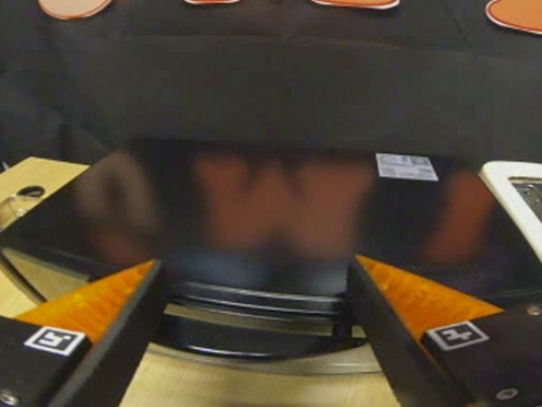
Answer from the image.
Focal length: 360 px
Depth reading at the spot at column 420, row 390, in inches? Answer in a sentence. The estimated depth of the spot at column 420, row 390 from the camera is 3.1 inches.
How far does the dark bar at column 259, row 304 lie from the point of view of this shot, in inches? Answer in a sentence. The dark bar at column 259, row 304 sits 6.8 inches from the camera.
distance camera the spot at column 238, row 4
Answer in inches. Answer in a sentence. From the lens, the spot at column 238, row 4 is about 20.5 inches away.
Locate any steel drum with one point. This photo doesn't show any steel drum.
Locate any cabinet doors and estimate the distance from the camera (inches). This photo doesn't show any cabinet doors.
